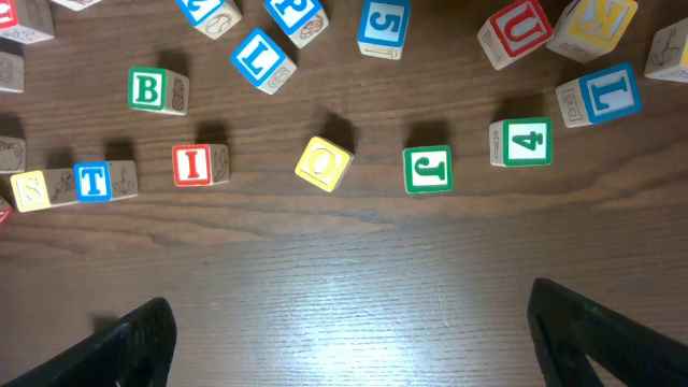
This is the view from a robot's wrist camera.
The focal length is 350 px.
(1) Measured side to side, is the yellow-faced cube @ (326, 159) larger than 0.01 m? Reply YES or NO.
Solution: YES.
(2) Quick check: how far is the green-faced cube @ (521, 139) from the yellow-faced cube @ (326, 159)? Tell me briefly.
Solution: Looks like 0.127 m.
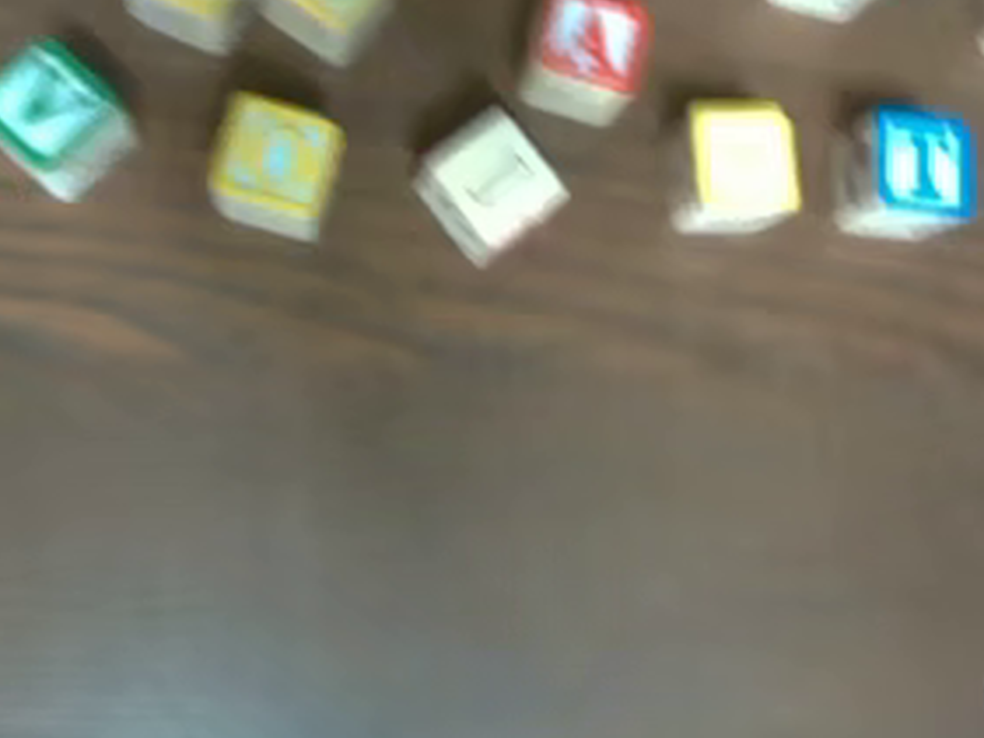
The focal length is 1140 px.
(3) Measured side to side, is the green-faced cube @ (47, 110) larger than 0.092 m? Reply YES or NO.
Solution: NO.
